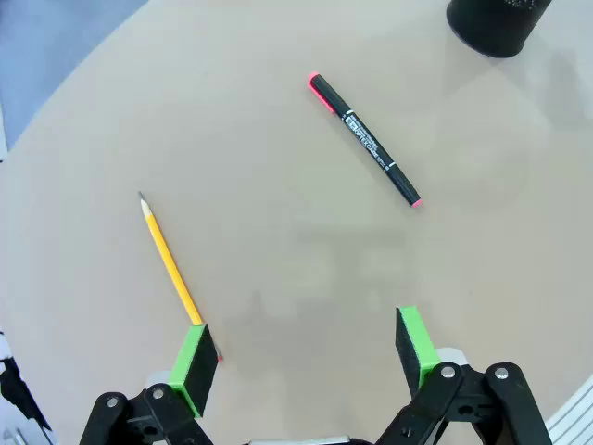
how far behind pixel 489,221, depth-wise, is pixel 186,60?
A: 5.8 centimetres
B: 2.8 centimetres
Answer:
A
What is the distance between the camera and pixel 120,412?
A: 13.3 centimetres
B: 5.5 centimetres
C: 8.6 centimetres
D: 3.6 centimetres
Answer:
C
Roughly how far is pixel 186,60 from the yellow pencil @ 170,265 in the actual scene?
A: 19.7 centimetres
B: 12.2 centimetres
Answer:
A
